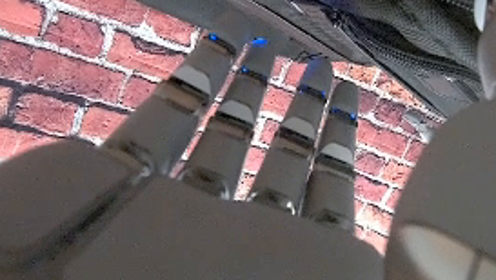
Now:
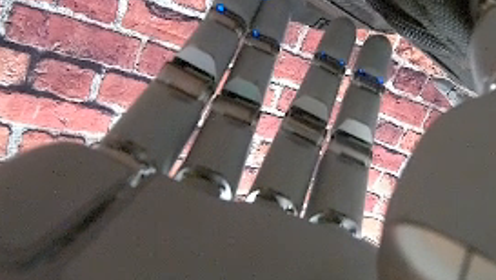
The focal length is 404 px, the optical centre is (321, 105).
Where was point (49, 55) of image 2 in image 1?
[32, 89]
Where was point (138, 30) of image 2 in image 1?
[123, 64]
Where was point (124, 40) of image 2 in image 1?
[108, 75]
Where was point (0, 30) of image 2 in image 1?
out of view
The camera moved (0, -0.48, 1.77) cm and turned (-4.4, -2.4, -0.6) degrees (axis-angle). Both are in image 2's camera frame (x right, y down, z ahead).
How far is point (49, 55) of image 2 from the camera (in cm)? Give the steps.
Same point in image 1: (32, 89)
Lens distortion: small
Without the rotation = (32, 89) rotated by (4.4, 2.4, 0.6) degrees = (56, 56)
Shift in x = 56 − 49 = 7 px, too small to triangulate
Depth by eye ≈ 66.4 cm
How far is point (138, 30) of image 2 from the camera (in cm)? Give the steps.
Same point in image 1: (123, 64)
Lens distortion: small, but non-square pixels can throw off triangulation
Depth by eye ≈ 71.1 cm
